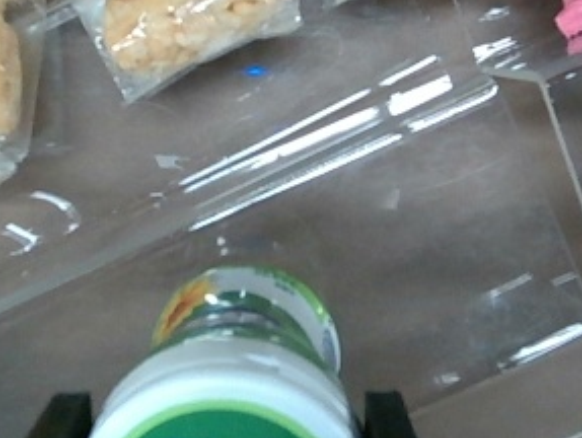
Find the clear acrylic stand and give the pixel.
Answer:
[295, 213]

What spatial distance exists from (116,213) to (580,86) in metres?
0.183

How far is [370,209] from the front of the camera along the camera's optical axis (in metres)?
0.300

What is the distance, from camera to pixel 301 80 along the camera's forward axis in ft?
0.953

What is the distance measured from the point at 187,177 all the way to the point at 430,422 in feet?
0.446

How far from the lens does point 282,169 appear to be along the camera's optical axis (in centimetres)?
29.7

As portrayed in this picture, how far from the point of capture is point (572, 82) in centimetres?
29.1

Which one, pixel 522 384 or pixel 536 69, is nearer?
pixel 536 69

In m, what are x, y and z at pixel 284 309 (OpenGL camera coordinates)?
(-0.002, -0.023, -0.203)

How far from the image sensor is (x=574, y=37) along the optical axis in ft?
0.802

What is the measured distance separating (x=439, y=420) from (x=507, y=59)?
0.469 feet

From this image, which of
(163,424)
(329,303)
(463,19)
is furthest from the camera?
(329,303)

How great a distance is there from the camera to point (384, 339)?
12.17 inches

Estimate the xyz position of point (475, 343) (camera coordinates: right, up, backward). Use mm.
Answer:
(72, -48, -309)

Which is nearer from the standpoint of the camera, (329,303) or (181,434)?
(181,434)

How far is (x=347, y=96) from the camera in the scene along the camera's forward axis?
0.956 feet

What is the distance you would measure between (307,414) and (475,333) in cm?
18.6

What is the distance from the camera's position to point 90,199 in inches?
11.81
